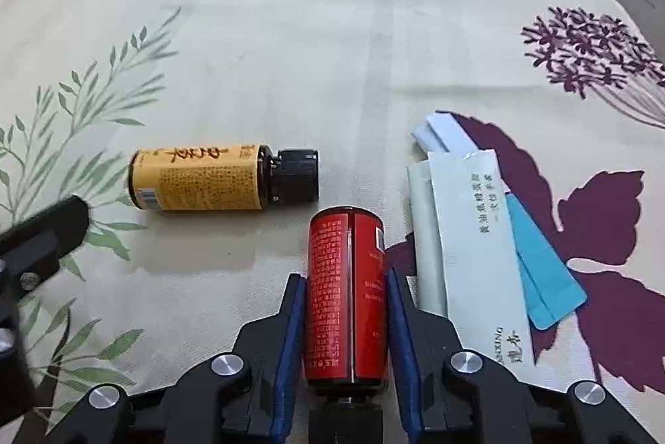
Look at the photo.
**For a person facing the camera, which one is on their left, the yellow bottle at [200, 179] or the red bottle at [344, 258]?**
the red bottle

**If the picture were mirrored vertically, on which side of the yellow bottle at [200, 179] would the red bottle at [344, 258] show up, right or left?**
right

